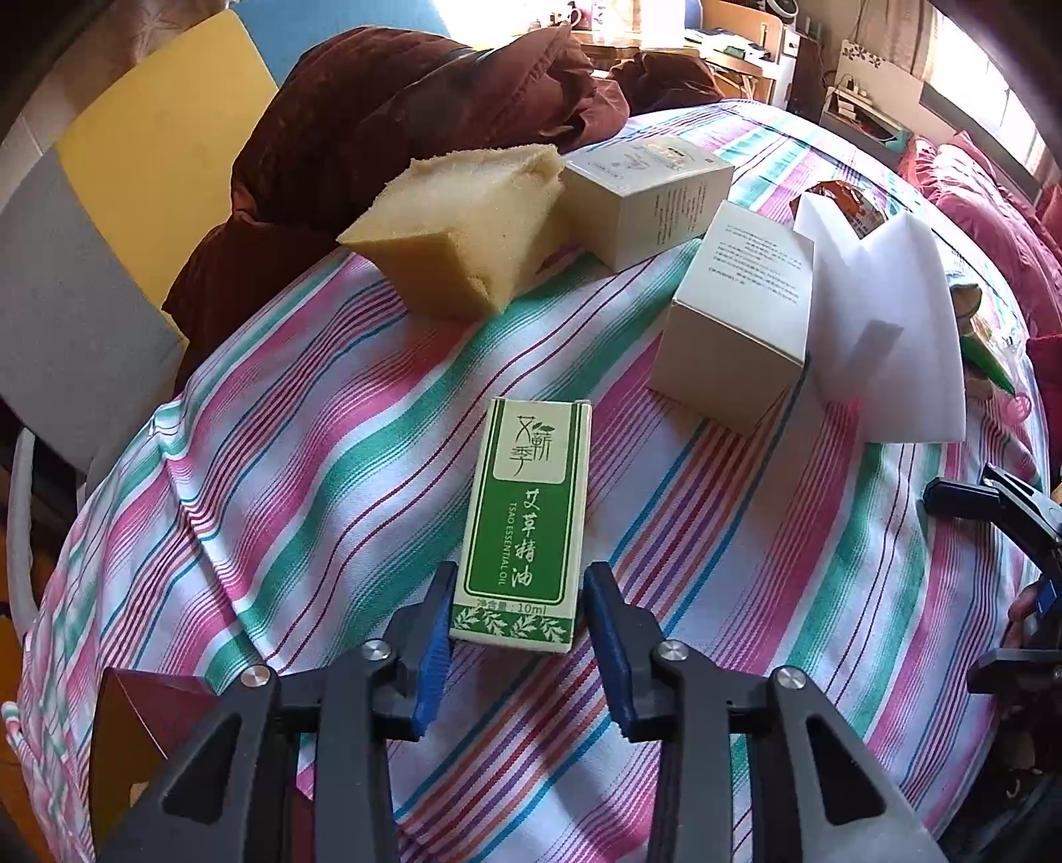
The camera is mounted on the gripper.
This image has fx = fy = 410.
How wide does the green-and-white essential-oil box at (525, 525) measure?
3.1 centimetres
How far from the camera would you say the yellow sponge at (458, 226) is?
13.2 centimetres
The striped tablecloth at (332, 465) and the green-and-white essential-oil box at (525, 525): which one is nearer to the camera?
the green-and-white essential-oil box
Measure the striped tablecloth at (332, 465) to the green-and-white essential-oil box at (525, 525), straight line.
8.9 centimetres
